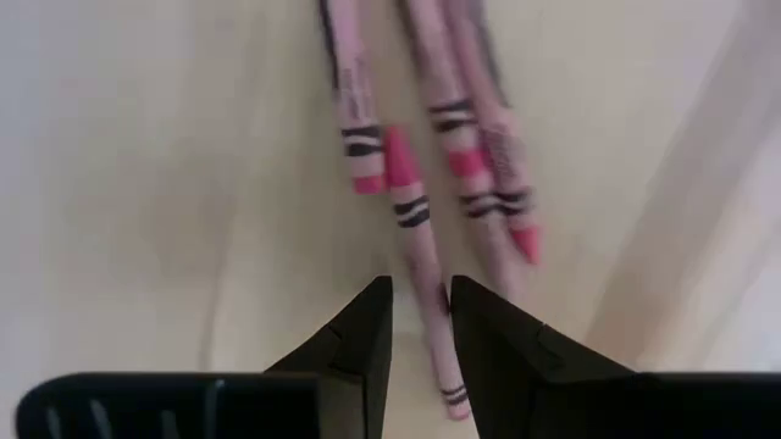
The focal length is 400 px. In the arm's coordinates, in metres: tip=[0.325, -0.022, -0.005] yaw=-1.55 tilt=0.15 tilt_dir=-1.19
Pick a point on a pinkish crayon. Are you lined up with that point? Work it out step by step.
Pinkish crayon: at (361, 135)
Going straight down, the gripper lands at: (425, 288)
Offset right in the image ≈ -0.017 m
Offset up in the image ≈ 0.041 m
Image right, in the arm's axes = (cos(yaw), sin(yaw)) = (cos(-1.55), sin(-1.55)) = (0.021, -1.000)
Image up, in the arm's axes = (-sin(yaw), cos(yaw)) = (1.000, 0.021)
Move = offset right × image right + offset up × image up = -0.017 × (0.021, -1.000) + 0.041 × (1.000, 0.021) = (0.041, 0.018) m
Target = tip + move = (0.325, -0.022) + (0.041, 0.018) = (0.366, -0.004) m
Length of the move = √(0.041² + 0.018²) = 0.045 m
Lined up (within 0.02 m)? 0.045 ≥ 0.02, so no
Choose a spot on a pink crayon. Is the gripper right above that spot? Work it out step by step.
Pink crayon: at (408, 193)
Going straight down, the gripper lands at: (425, 288)
Offset right in the image ≈ -0.006 m
Offset up in the image ≈ 0.027 m
Image right, in the arm's axes = (cos(yaw), sin(yaw)) = (cos(-1.55), sin(-1.55)) = (0.021, -1.000)
Image up, in the arm's axes = (-sin(yaw), cos(yaw)) = (1.000, 0.021)
Move = offset right × image right + offset up × image up = -0.006 × (0.021, -1.000) + 0.027 × (1.000, 0.021) = (0.027, 0.007) m
Target = tip + move = (0.325, -0.022) + (0.027, 0.007) = (0.352, -0.015) m
Length of the move = √(0.027² + 0.007²) = 0.028 m
Lined up (within 0.02 m)? 0.028 ≥ 0.02, so no
